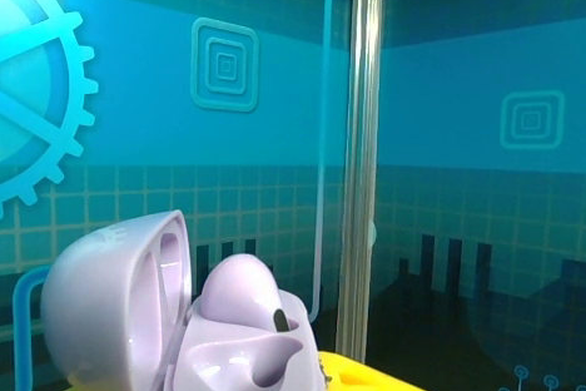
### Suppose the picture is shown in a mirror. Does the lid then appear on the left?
no

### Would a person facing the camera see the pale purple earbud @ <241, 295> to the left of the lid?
yes

